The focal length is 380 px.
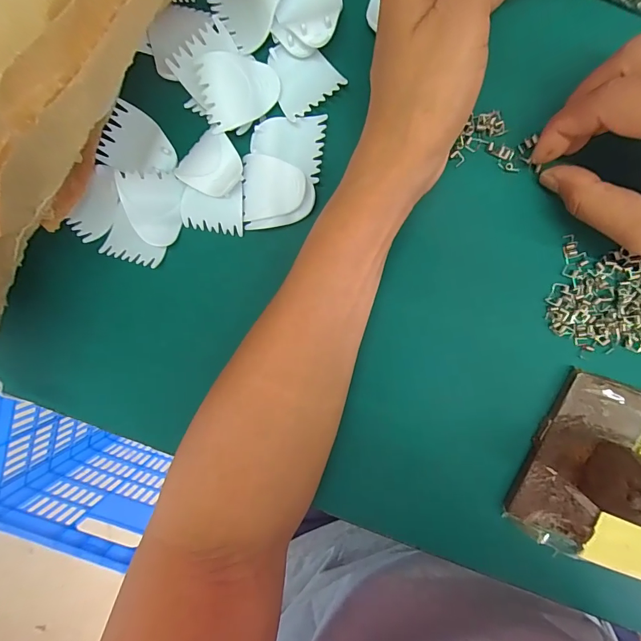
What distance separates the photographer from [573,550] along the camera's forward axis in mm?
235

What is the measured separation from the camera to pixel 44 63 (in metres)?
0.158

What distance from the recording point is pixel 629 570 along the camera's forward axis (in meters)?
0.230

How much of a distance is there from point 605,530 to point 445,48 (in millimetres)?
277

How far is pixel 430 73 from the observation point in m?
0.161

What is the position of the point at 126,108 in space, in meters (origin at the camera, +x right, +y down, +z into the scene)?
(-0.122, -0.133, 0.239)

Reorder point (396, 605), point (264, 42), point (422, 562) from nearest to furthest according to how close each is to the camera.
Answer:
point (264, 42)
point (396, 605)
point (422, 562)

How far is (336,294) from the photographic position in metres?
0.197

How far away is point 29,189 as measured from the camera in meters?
0.192

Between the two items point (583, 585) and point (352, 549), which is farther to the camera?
point (352, 549)

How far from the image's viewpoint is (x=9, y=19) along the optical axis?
0.169 m

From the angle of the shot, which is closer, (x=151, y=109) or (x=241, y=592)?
(x=241, y=592)

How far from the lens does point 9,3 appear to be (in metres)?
0.167

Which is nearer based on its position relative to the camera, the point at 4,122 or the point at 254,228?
the point at 4,122

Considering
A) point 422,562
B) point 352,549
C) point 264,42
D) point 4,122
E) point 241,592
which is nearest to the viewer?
point 4,122

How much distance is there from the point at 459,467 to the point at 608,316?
13.0 centimetres

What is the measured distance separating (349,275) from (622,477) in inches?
7.06

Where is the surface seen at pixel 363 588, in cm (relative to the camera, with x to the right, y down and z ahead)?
(3.0, 18.5, 26.4)

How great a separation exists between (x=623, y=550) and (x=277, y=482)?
0.214 meters

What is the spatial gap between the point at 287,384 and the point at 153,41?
0.226m

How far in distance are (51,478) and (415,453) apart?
88.1 centimetres

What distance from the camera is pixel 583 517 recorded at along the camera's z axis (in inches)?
9.13

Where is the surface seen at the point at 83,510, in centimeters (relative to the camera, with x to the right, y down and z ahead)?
(-45.6, 36.5, 73.5)
